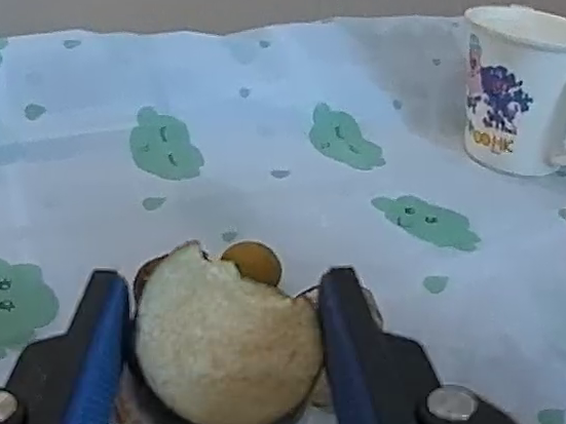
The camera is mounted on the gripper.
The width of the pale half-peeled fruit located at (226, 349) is 35 mm.
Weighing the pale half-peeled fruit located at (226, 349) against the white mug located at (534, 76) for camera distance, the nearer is the pale half-peeled fruit.
